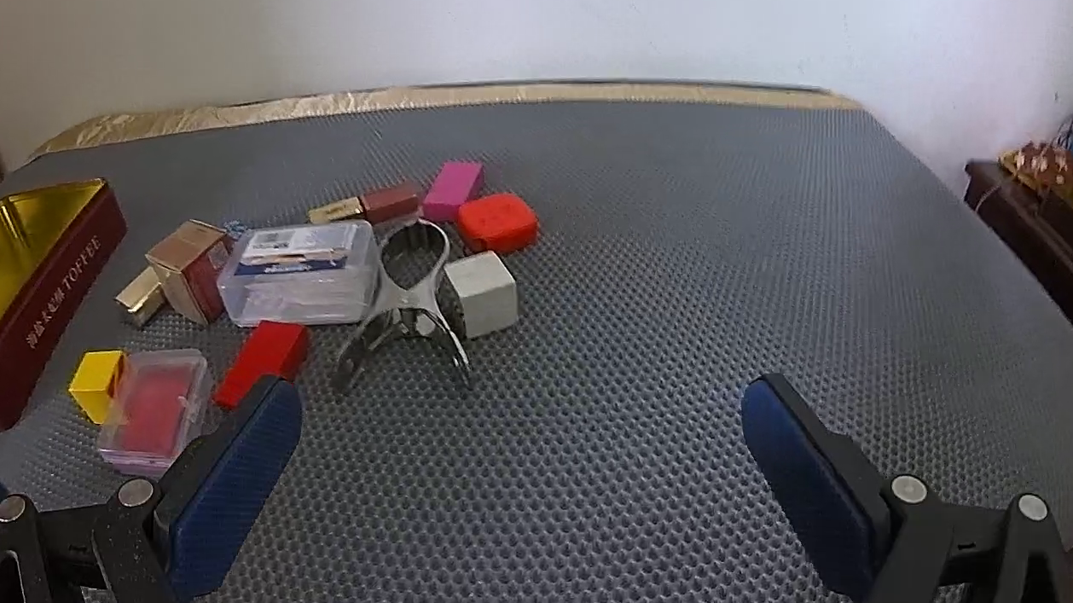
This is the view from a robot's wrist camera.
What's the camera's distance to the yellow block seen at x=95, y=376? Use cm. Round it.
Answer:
23 cm
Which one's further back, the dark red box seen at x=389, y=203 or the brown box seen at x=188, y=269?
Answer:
the dark red box
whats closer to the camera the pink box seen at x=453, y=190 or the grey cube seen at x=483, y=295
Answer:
the grey cube
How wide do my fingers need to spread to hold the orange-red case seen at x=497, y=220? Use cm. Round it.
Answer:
5 cm
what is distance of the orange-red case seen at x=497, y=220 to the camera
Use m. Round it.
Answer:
0.36 m
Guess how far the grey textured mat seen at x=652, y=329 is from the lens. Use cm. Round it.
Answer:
31 cm
